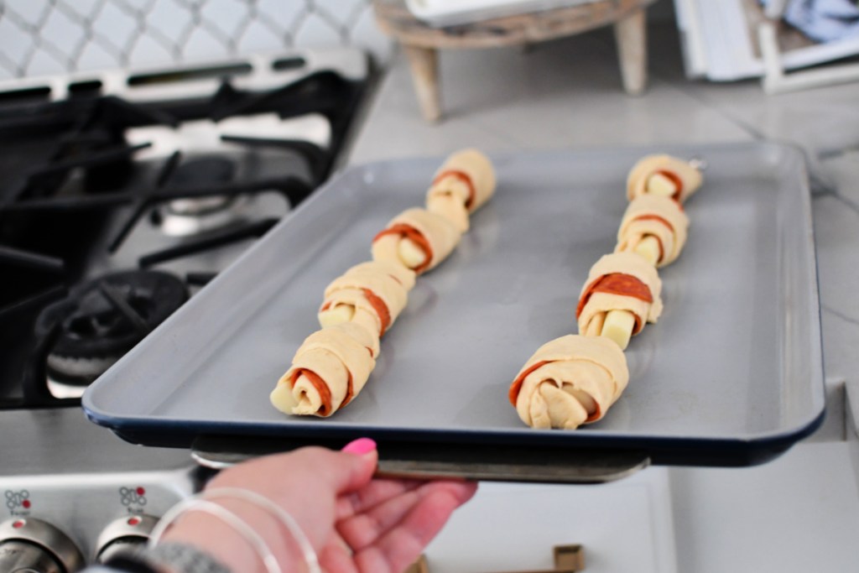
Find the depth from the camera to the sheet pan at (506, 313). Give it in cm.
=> 72.2 cm
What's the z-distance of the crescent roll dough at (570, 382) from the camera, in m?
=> 0.613 m
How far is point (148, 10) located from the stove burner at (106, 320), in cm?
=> 44.8 cm
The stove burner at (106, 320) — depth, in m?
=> 0.758 m
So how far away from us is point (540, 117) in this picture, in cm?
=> 95.9 cm
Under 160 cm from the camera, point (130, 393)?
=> yes
